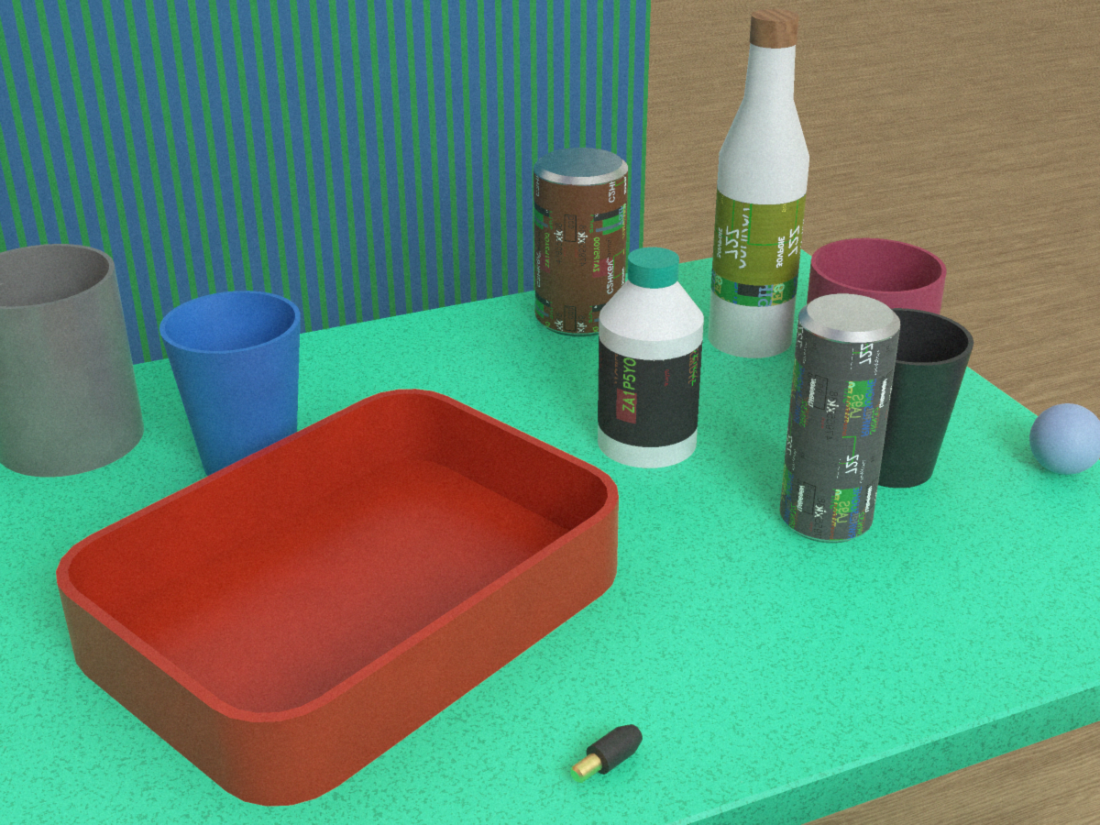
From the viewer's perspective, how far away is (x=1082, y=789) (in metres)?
1.533

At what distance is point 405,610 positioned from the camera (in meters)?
0.716

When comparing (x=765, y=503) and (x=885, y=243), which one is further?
(x=885, y=243)

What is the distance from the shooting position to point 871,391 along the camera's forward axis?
718mm

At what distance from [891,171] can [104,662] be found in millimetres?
2808

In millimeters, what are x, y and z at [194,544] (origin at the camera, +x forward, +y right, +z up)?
(744, -194, -72)

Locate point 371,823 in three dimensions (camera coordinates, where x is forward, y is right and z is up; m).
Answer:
(0.596, -0.078, -0.179)

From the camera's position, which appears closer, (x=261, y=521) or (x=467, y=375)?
(x=261, y=521)

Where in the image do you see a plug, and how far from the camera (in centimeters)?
[608, 753], 61.4 centimeters

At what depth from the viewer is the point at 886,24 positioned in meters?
4.283

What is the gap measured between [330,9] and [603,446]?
0.551 meters

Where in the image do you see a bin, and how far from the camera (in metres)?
[337, 588], 0.733 metres

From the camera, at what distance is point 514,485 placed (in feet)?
2.610

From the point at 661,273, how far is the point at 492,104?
557 mm

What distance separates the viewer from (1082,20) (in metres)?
4.308

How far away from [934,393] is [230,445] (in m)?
0.408

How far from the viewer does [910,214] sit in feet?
9.716

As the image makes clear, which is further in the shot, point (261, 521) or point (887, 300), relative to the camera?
point (887, 300)

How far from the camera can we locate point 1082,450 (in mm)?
804
